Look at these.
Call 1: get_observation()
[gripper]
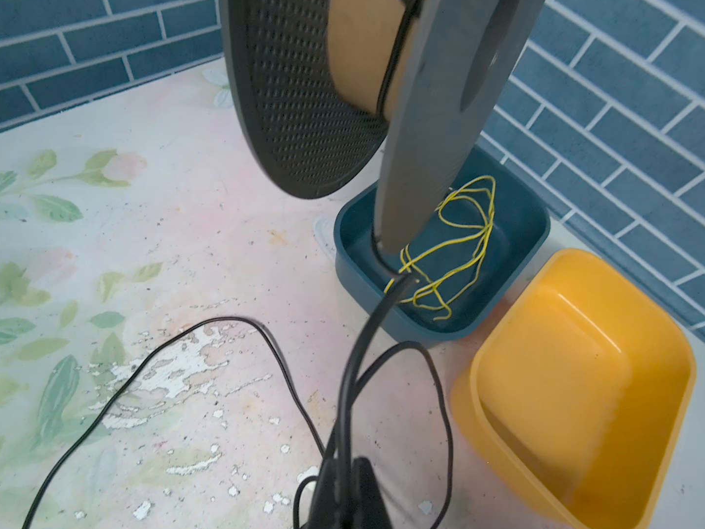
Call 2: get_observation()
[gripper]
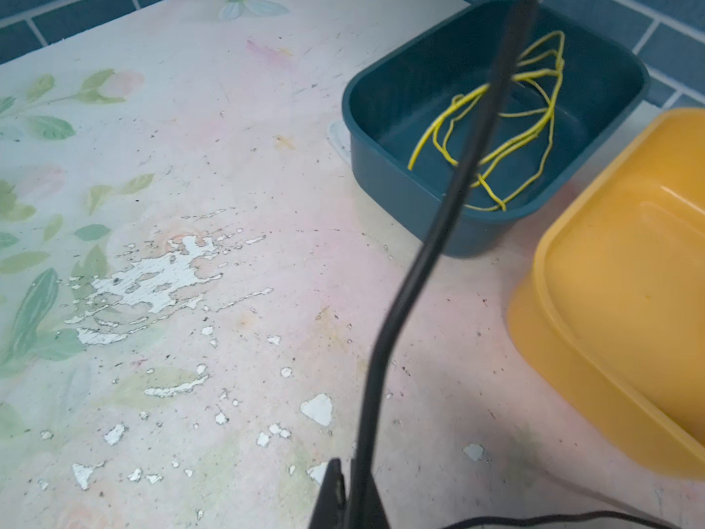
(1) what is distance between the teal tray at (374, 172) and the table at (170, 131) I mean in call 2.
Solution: Approx. 214 mm.
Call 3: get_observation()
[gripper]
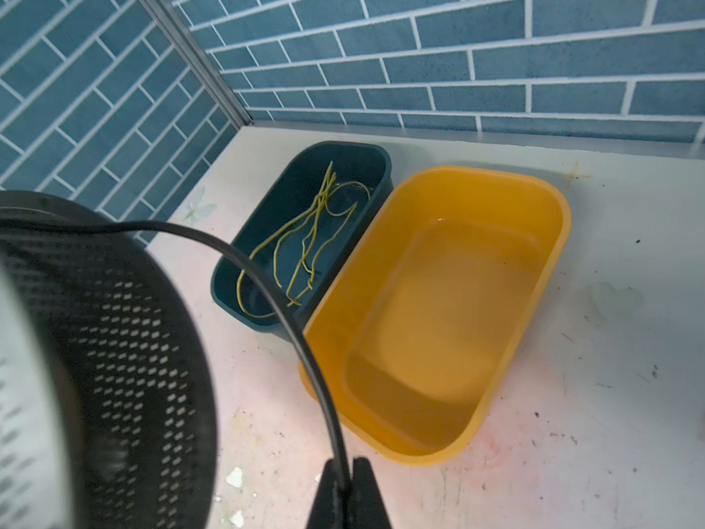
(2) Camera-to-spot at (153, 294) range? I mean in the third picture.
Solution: Approx. 130 mm.
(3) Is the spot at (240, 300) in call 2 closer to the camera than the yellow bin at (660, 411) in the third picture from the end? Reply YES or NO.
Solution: YES.
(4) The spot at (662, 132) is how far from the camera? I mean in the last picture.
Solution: Approx. 347 mm.
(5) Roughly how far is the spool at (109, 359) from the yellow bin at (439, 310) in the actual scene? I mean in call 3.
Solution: Approx. 272 mm.
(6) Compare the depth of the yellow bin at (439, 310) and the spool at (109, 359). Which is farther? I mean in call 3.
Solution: The yellow bin.
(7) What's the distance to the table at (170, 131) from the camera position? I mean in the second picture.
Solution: Approx. 324 mm.
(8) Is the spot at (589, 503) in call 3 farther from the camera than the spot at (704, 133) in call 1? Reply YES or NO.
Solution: NO.
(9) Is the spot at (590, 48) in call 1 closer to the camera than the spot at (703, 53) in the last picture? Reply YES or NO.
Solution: NO.
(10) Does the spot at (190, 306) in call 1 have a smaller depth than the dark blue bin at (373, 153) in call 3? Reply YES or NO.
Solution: YES.
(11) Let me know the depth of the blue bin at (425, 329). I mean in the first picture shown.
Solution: Approx. 282 mm.
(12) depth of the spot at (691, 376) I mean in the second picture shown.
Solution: Approx. 231 mm.
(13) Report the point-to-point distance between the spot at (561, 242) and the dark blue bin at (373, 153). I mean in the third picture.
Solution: Approx. 231 mm.
